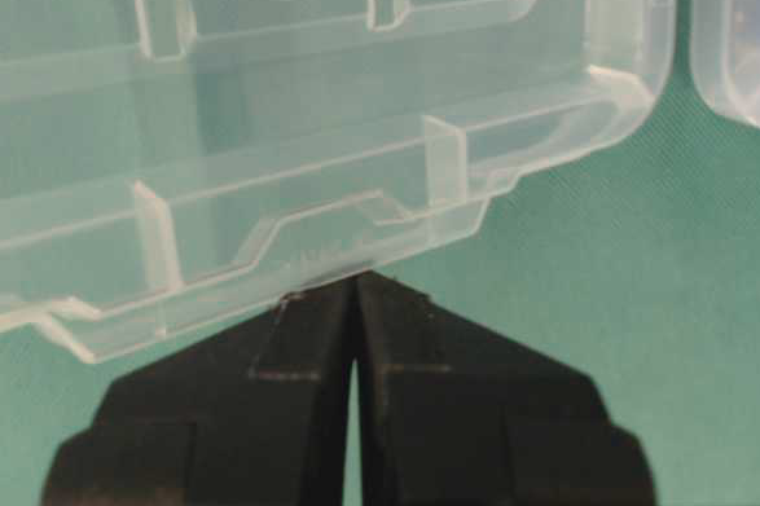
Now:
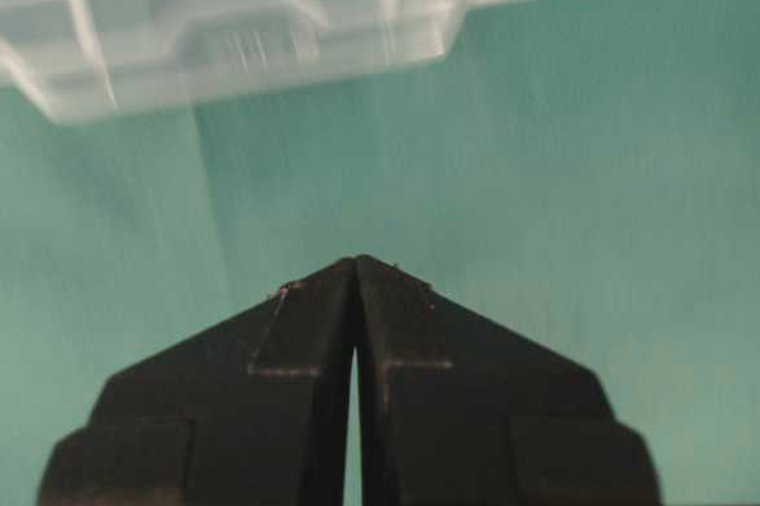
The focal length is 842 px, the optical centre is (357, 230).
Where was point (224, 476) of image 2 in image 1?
on the gripper
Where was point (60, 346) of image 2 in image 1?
hidden
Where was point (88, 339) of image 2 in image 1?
hidden
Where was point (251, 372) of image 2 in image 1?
on the gripper
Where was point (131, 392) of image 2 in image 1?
on the gripper
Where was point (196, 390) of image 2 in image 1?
on the gripper
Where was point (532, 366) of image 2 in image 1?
on the gripper
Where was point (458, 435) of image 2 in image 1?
on the gripper
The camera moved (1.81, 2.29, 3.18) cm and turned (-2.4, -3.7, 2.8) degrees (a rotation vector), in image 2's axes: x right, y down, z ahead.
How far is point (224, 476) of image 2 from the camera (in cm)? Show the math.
Match in image 1: it moves with the camera, so can't triangulate
Estimated depth ~ 7.3 cm
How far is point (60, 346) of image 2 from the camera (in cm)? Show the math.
Match in image 1: hidden, so can't triangulate
Estimated depth ~ 20.8 cm
